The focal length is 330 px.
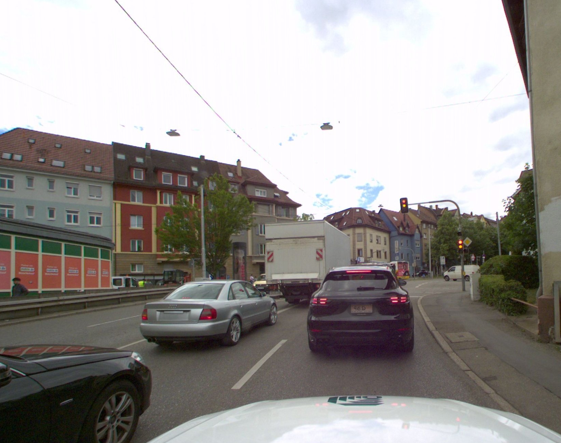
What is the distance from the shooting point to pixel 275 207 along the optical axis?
58.9 meters

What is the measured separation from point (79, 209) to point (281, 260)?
136 feet

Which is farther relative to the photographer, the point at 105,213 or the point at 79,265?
the point at 105,213

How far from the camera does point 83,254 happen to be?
1931 centimetres

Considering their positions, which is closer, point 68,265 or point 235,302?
point 235,302

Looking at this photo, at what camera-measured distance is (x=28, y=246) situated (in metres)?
16.4

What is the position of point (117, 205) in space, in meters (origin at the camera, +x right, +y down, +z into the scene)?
(-20.29, -1.66, 49.39)

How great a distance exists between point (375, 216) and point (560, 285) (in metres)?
72.6

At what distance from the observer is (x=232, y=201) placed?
30223 mm

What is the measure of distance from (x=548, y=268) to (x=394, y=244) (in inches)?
2859

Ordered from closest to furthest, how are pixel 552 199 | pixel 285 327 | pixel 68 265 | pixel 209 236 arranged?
pixel 552 199 → pixel 285 327 → pixel 68 265 → pixel 209 236

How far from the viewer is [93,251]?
20190 millimetres

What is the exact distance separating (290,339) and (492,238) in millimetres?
79181

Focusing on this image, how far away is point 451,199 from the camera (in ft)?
62.5

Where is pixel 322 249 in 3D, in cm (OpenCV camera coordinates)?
(174, 112, 1322)

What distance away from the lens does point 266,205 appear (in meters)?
58.0

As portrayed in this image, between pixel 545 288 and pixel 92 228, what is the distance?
50556 millimetres

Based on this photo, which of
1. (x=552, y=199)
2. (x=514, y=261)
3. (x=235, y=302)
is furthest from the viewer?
(x=514, y=261)

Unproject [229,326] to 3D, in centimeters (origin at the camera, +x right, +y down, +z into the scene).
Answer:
(-99, 212, 688)

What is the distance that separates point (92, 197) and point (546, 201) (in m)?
51.4

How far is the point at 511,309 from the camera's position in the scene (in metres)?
7.23

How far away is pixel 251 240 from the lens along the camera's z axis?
56.0 m

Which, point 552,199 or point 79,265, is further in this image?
point 79,265
